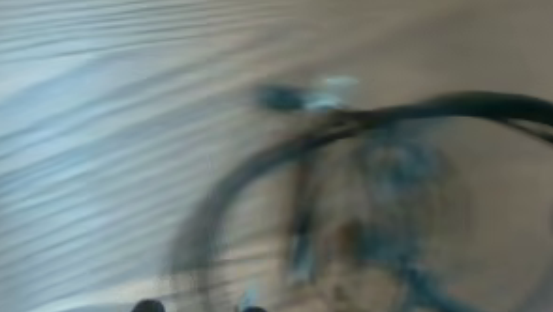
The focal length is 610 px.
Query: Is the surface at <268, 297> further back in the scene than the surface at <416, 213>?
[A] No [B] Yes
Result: A
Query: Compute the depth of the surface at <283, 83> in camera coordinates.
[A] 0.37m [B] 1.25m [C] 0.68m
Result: A
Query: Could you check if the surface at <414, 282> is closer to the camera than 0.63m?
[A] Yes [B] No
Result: A
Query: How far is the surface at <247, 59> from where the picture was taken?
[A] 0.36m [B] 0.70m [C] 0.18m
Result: A
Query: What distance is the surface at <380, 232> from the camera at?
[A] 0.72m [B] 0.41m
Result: B
